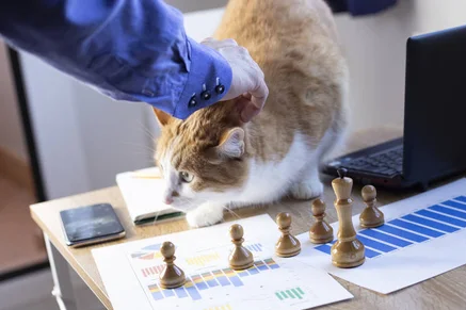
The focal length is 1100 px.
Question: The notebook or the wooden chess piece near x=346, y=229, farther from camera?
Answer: notebook

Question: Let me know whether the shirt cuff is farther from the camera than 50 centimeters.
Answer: yep

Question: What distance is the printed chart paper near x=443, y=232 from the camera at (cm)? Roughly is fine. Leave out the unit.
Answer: 116

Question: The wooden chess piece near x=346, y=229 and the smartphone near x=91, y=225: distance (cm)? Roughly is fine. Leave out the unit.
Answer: 31

